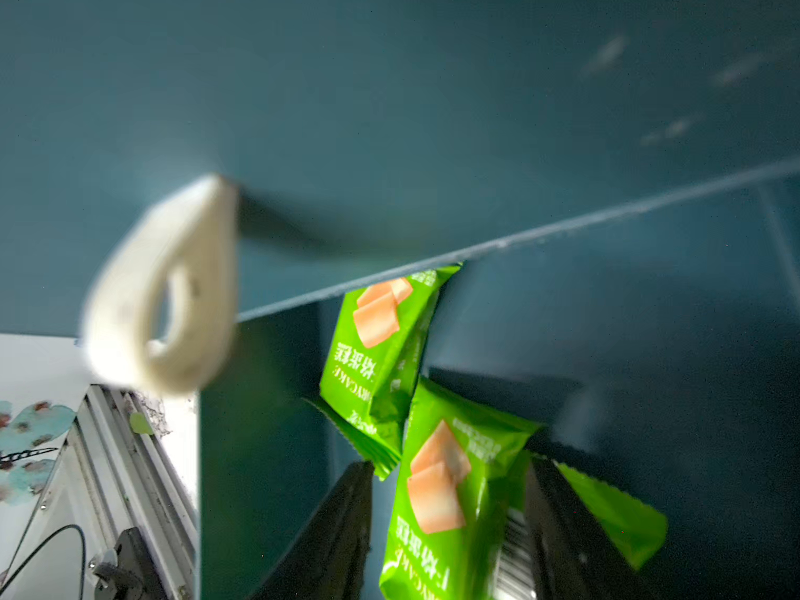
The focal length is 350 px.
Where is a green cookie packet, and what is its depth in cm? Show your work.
Pixel: (438, 495)
Endpoints: (396, 486), (502, 520)
Apparent size = √((502 - 396)² + (520 - 486)²) = 111 px
Physical size ≈ 3.2 cm
Distance from the camera = focal length × physical size / apparent size = 350 × 3.2 / 111 = 10.1 cm
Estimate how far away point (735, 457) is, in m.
0.092
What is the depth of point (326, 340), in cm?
15.6
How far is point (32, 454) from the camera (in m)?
0.432
